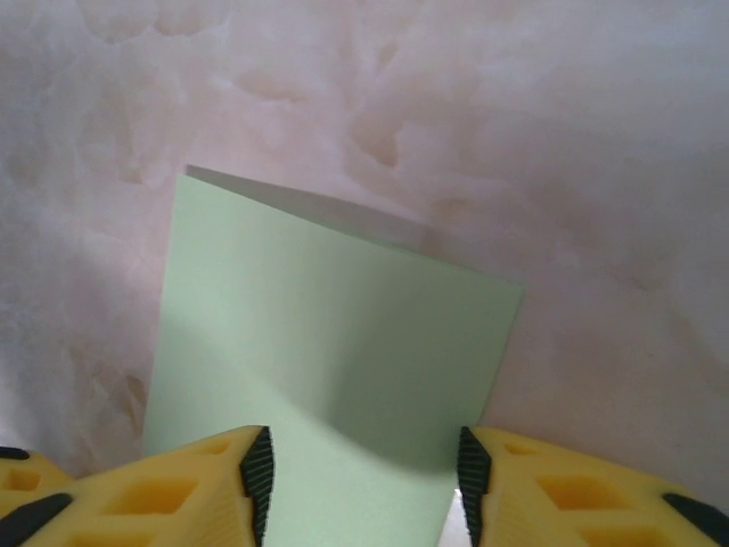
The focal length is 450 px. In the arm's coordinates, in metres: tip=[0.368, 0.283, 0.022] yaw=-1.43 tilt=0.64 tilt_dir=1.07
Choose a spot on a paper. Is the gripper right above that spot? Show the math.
Paper: at (345, 342)
Spot straight below the gripper: (391, 429)
Error right in the image ≈ -0.011 m
Error up in the image ≈ 0.019 m
Image right, in the arm's axes = (cos(yaw), sin(yaw)) = (cos(-1.43), sin(-1.43)) = (0.140, -0.990)
Image up, in the arm's axes = (-sin(yaw), cos(yaw)) = (0.990, 0.140)
Move = error right × image right + error up × image up = -0.011 × (0.140, -0.990) + 0.019 × (0.990, 0.140) = (0.017, 0.014) m
Goal = tip + move = (0.368, 0.283) + (0.017, 0.014) = (0.385, 0.297) m
Distance to move = √(0.017² + 0.014²) = 0.022 m
Lined up (within 0.02 m)? 0.022 ≥ 0.02, so no
